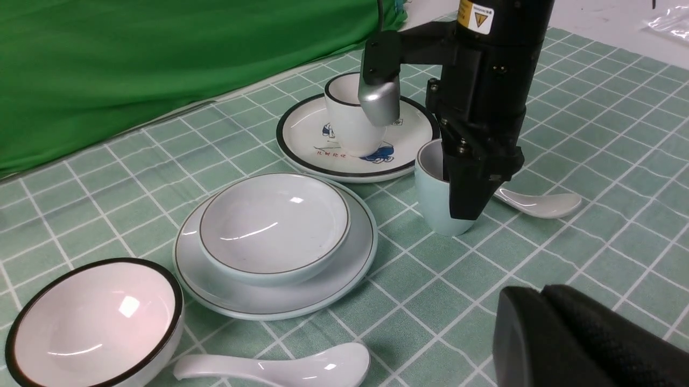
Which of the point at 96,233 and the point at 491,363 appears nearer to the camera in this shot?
the point at 491,363

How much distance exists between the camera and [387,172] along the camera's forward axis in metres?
0.504

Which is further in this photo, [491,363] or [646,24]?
[646,24]

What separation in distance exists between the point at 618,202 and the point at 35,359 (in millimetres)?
523

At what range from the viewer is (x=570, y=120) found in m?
0.618

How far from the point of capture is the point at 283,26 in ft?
2.261

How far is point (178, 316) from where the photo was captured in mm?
337

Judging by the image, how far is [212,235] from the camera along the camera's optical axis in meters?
0.421

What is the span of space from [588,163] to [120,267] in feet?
1.588

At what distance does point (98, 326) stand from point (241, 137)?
0.294 meters

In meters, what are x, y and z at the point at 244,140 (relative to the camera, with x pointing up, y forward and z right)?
(0.073, 0.596, -0.125)

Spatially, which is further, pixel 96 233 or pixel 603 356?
pixel 96 233

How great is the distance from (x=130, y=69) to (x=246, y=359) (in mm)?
399

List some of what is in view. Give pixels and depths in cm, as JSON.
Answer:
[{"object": "white cup", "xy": [349, 121], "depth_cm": 50.6}]

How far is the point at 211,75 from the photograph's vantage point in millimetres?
654

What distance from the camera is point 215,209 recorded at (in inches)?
17.13

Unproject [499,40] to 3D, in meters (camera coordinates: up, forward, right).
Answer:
(0.097, 0.295, 0.093)

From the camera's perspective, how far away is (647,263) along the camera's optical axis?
1.427ft
